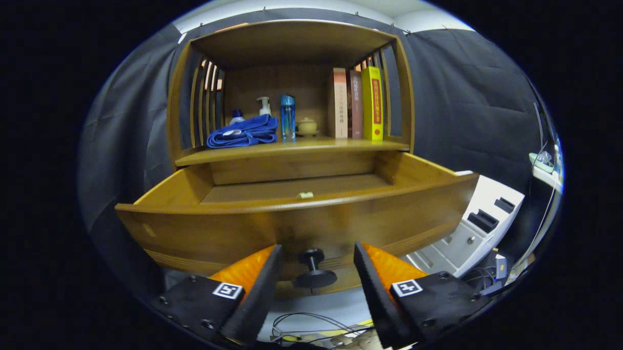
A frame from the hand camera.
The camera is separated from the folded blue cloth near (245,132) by 0.39 m.
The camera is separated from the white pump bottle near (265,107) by 0.58 m.
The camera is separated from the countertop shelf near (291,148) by 0.32 m.
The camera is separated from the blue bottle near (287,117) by 0.58 m.
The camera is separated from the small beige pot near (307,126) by 0.57 m.
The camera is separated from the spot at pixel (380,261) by 0.10 m.
